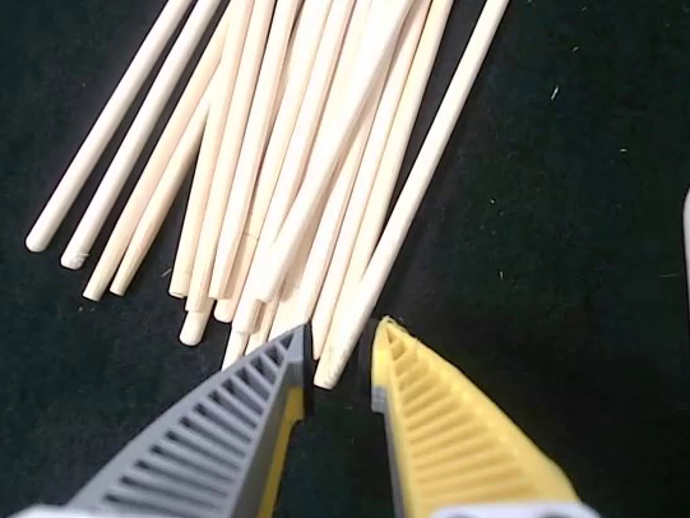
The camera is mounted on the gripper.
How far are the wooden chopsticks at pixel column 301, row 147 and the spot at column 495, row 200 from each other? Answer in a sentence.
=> Going straight from the wooden chopsticks at pixel column 301, row 147 to the spot at column 495, row 200 covers 5.3 cm.
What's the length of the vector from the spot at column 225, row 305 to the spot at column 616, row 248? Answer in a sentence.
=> Measured in 3D, the distance from the spot at column 225, row 305 to the spot at column 616, row 248 is 9.9 cm.
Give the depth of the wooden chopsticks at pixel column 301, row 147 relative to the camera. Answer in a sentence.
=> The wooden chopsticks at pixel column 301, row 147 has a depth from the camera of 15.4 cm.
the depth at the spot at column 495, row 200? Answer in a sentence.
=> Relative to the camera, the spot at column 495, row 200 sits at a depth of 14.9 cm.
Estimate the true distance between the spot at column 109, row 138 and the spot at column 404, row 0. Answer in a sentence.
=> The 3D distance between the spot at column 109, row 138 and the spot at column 404, row 0 comes to 9.2 cm.
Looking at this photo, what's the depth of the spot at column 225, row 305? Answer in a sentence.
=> The spot at column 225, row 305 sits 15.1 cm from the camera.
